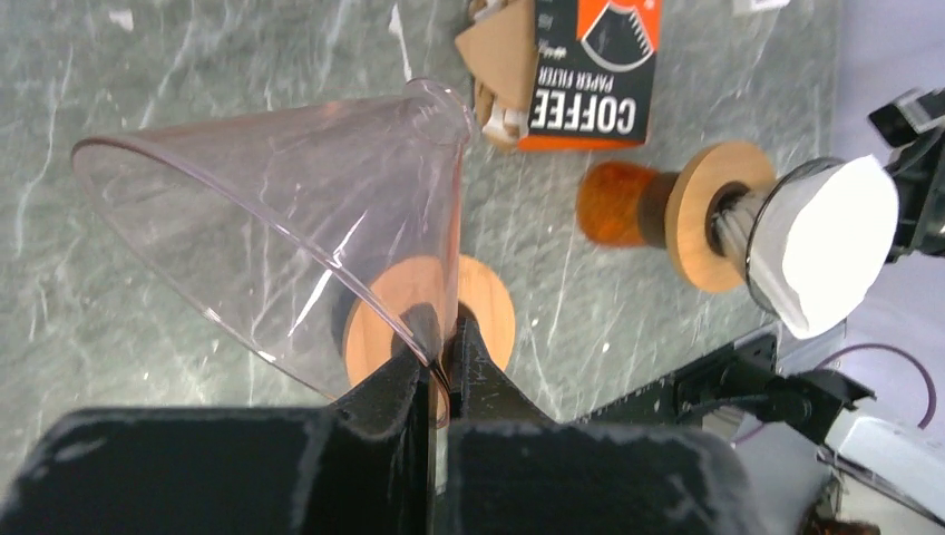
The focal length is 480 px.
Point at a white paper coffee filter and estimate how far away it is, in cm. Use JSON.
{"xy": [825, 231], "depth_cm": 28.9}
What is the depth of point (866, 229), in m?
0.302
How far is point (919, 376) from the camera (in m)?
0.705
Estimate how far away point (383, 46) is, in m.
0.370
